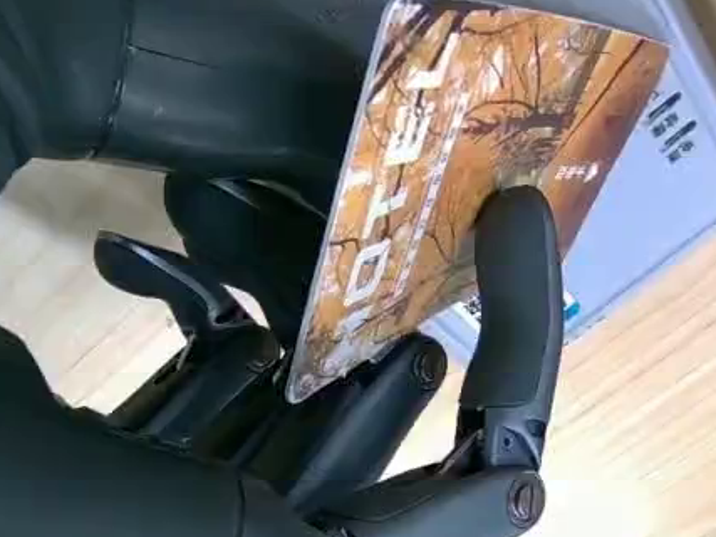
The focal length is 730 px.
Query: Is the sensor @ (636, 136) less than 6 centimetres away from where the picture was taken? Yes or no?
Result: no
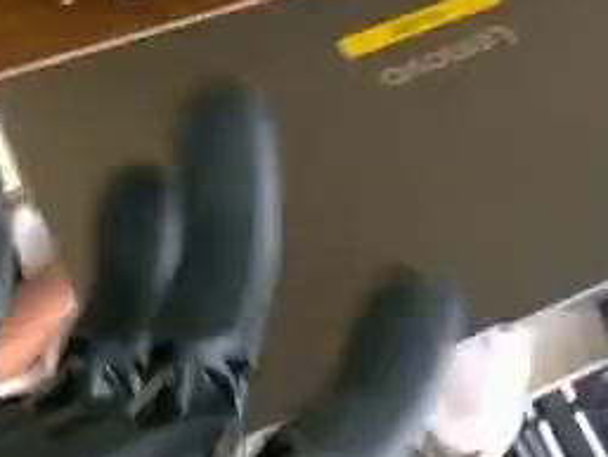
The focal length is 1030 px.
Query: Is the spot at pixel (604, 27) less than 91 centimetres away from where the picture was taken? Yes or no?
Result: yes
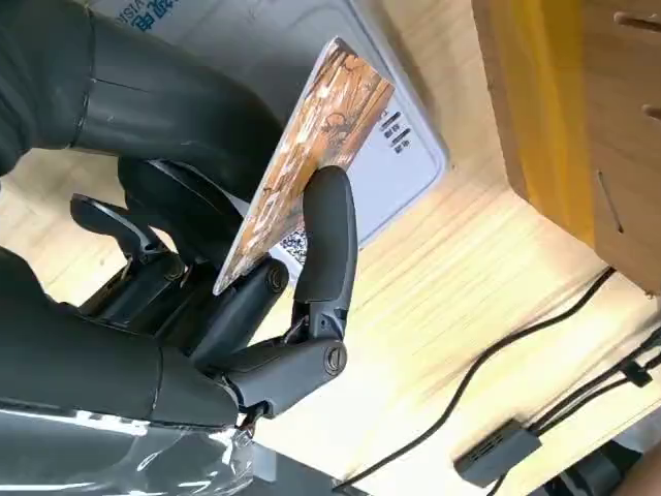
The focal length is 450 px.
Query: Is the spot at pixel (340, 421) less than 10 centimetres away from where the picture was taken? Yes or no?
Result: no
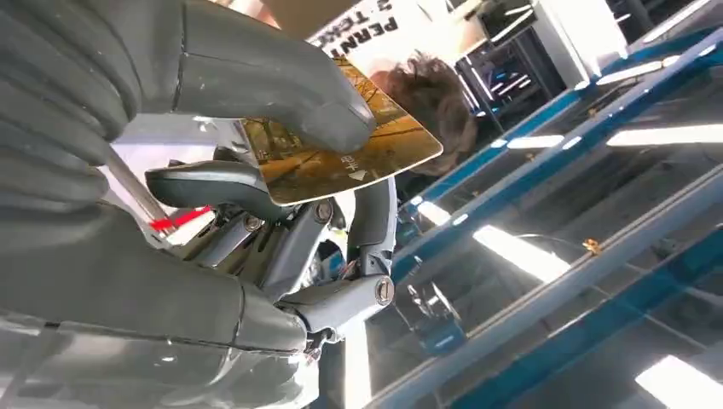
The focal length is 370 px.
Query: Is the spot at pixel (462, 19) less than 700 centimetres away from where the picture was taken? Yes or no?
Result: yes
